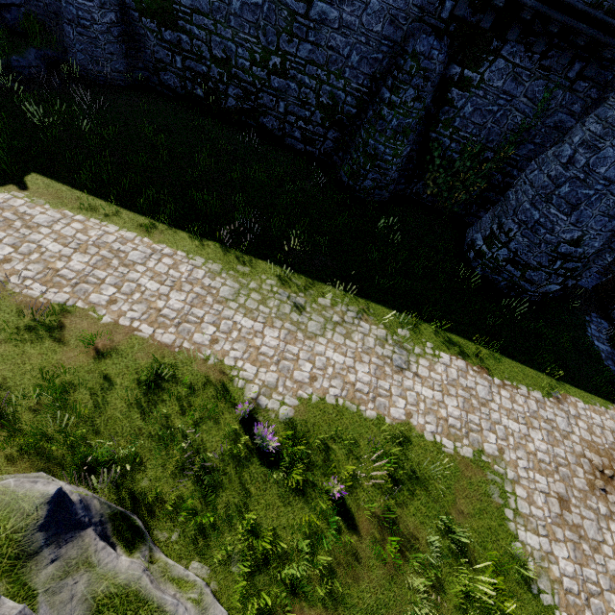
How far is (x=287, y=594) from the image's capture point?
5.54m

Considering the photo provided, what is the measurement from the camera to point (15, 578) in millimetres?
3605

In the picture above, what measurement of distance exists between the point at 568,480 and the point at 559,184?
30.7 feet

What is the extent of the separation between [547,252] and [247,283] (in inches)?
442

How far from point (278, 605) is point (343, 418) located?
12.1ft

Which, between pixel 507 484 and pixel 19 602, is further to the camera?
pixel 507 484

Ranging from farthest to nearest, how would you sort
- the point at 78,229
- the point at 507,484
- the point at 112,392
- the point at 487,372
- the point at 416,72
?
the point at 416,72 → the point at 487,372 → the point at 78,229 → the point at 507,484 → the point at 112,392

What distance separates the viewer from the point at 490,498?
7.59 metres

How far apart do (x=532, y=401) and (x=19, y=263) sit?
1516 centimetres

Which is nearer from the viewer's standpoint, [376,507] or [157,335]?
[376,507]

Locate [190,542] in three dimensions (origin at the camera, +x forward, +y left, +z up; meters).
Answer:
(5.58, 2.12, -4.27)

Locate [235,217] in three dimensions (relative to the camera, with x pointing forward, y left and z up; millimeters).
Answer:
(10773, 2508, 3148)

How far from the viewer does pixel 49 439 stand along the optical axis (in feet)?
18.6

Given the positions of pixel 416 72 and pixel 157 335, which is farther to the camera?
pixel 416 72

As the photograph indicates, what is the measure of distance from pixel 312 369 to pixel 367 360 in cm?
177

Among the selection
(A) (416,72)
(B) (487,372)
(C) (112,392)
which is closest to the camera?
(C) (112,392)

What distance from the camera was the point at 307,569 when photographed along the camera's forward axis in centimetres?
582

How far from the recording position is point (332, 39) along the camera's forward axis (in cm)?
1196

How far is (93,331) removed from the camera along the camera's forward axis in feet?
24.0

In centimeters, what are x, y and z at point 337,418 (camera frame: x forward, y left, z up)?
(771, -76, -278)

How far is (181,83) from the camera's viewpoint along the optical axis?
14570 millimetres

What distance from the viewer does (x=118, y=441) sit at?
6109 millimetres

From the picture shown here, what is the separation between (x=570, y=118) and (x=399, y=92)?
670cm
